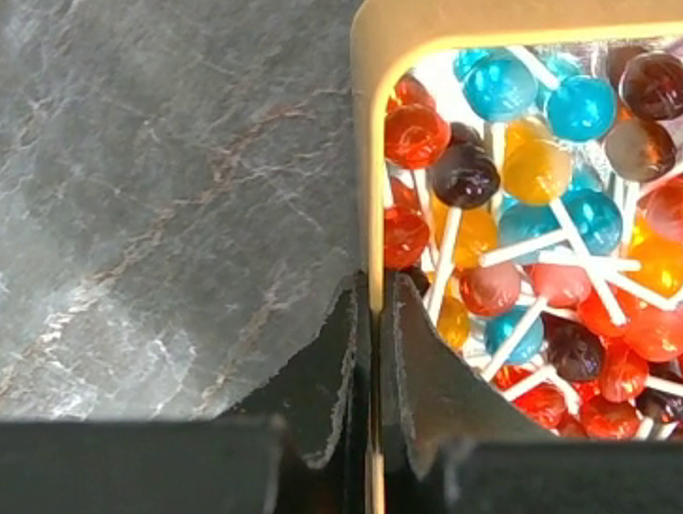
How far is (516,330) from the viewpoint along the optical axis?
180mm

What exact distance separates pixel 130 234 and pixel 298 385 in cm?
10.2

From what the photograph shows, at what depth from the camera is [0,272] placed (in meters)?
0.180

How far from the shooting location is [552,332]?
0.187 metres

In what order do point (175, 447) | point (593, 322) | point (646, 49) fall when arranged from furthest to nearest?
1. point (593, 322)
2. point (646, 49)
3. point (175, 447)

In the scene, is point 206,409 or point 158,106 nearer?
point 158,106

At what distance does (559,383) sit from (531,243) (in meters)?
0.042

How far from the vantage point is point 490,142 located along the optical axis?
0.165m

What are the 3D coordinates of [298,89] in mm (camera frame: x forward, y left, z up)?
(171, 10, 39)

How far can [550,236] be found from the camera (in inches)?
6.70

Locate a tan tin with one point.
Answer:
(396, 27)

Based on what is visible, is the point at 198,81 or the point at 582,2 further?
the point at 198,81

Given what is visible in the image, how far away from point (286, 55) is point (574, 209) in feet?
0.251

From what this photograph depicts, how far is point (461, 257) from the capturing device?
0.570 feet

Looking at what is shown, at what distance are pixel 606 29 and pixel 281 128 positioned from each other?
0.085m

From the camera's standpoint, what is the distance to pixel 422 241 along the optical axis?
0.167 metres

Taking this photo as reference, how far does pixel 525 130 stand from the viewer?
0.532 ft

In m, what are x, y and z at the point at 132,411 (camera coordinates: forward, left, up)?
(0.199, 0.054, -0.040)
